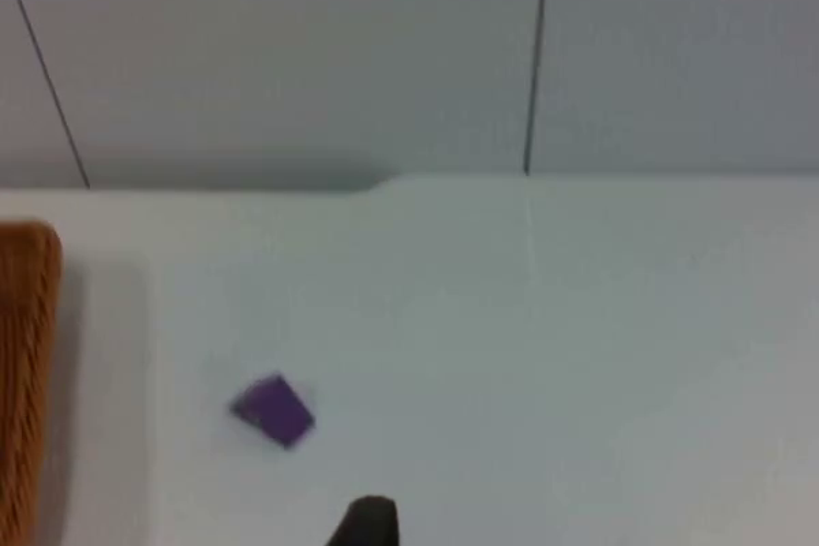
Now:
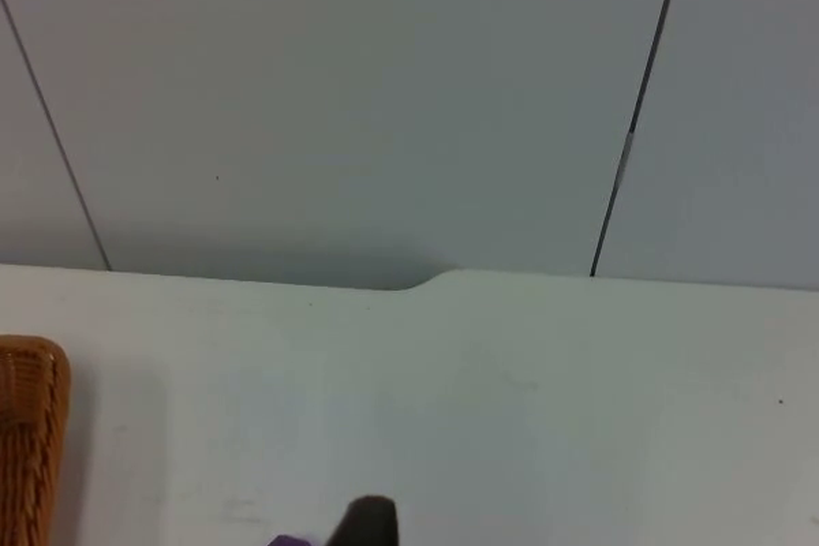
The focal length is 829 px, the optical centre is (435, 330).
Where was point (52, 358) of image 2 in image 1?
[44, 235]
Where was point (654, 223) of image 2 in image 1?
[574, 114]
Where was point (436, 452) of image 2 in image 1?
[390, 313]
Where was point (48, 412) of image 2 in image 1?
[42, 280]
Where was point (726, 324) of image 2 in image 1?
[646, 205]
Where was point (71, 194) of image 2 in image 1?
[54, 119]
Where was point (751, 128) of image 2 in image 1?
[645, 12]
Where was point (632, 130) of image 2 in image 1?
[544, 20]
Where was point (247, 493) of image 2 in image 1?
[223, 351]
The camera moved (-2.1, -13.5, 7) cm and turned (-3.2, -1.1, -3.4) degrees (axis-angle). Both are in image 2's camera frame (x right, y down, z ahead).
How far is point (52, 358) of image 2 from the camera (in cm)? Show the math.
Same point in image 1: (44, 235)
Lens distortion: small
Corrected for the turn = (44, 235) rotated by (3.2, 1.1, 3.4) degrees = (68, 166)
Disparity in y = 166 - 358 = -192 px
Pixels from centre = 166 - 330 = -164 px
Depth = (focal length × move down - pixels from centre × move ahead) / disparity = (829 × (-13.5) - (-164) × 7) / (-192) = (-11191.5 - (-1148)) / (-192) = -10043.5 / (-192) = 52.3 cm
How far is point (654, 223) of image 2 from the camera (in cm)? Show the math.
Same point in image 1: (574, 114)
Lens distortion: small
Corrected for the turn = (574, 114) rotated by (3.2, 1.1, 3.4) degrees = (607, 72)
Disparity in y = 72 - 223 = -151 px
Pixels from centre = 72 - 330 = -258 px
Depth = (focal length × move down - pixels from centre × move ahead) / disparity = (829 × (-13.5) - (-258) × 7) / (-151) = (-11191.5 - (-1806)) / (-151) = -9385.5 / (-151) = 62.2 cm
